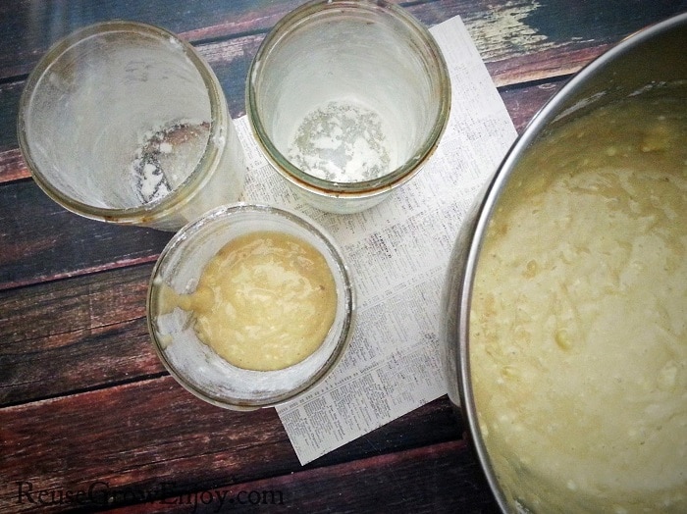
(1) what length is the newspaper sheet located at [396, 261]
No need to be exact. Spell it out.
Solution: twenty-two centimetres
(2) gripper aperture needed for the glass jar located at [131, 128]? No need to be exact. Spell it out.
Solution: nine centimetres
